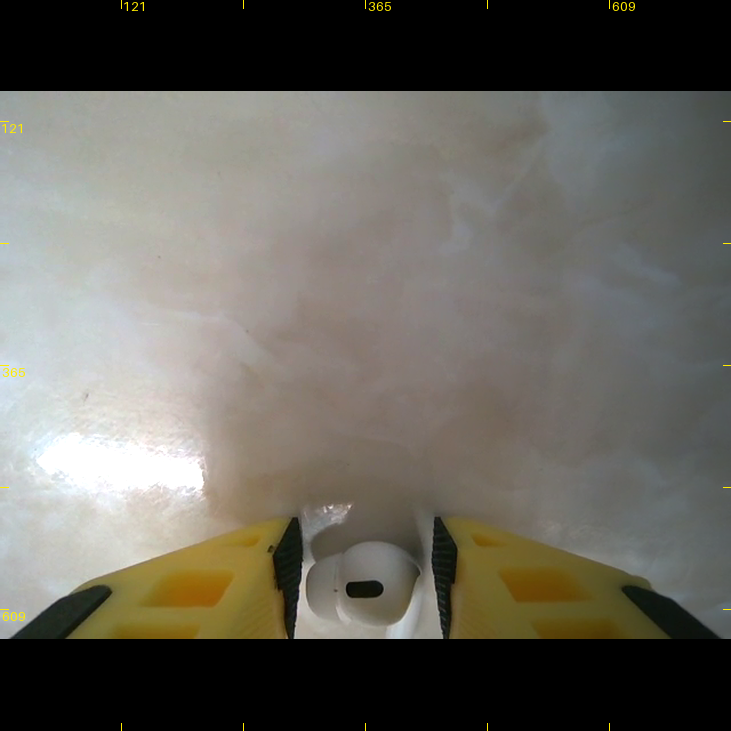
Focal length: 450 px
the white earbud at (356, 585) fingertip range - 1 centimetre.
